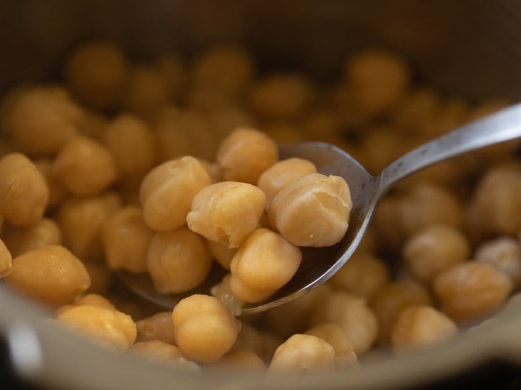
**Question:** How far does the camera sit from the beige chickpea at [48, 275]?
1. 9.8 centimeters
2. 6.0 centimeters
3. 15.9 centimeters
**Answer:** 3

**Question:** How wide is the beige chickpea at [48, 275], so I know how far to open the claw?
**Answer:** 1.0 centimeters.

